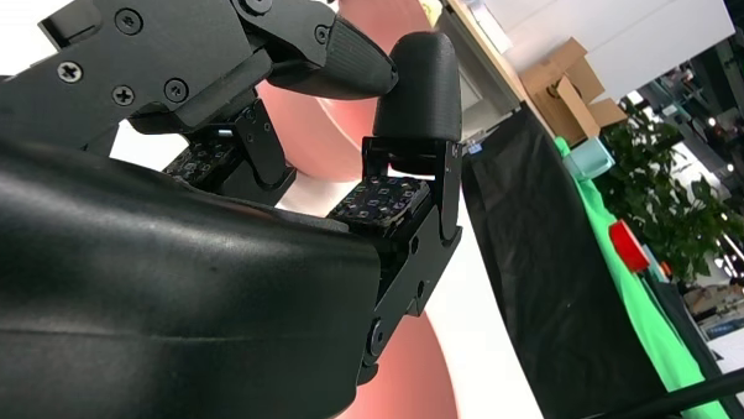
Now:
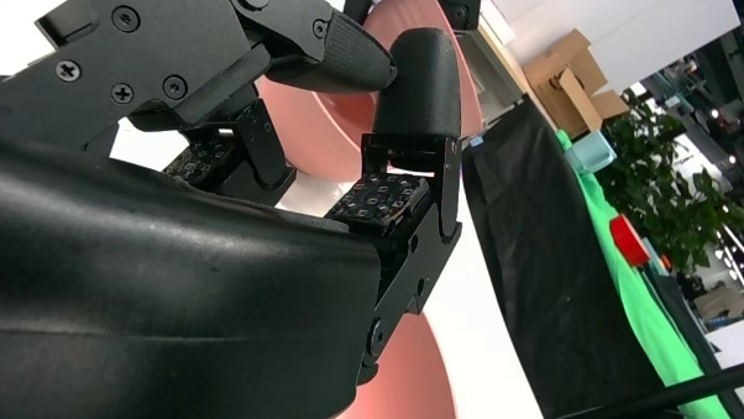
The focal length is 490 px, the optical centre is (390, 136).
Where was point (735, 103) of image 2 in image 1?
[732, 111]
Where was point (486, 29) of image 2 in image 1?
[483, 38]
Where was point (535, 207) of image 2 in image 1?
[534, 213]
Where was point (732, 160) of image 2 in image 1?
[730, 168]
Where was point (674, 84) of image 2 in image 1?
[670, 93]
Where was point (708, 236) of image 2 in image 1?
[708, 244]
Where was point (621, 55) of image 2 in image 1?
[617, 63]
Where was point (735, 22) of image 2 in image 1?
[730, 31]
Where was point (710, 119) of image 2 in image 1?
[707, 127]
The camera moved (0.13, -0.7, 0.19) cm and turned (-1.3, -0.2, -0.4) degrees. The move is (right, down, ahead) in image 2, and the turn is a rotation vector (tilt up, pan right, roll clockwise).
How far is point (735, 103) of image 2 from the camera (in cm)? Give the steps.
Match in image 1: (732, 111)
Lens distortion: small
Corrected for the turn = (732, 111) rotated by (1.3, 0.2, 0.4) degrees = (735, 102)
Disparity in y = 102 − 103 = -1 px, too small to triangulate
Depth ≈ 417.8 cm
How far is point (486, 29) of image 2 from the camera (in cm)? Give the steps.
Match in image 1: (483, 38)
Lens distortion: small
Corrected for the turn = (483, 38) rotated by (1.3, 0.2, 0.4) degrees = (486, 27)
Disparity in y = 27 − 29 = -2 px, too small to triangulate
Depth ≈ 187.6 cm
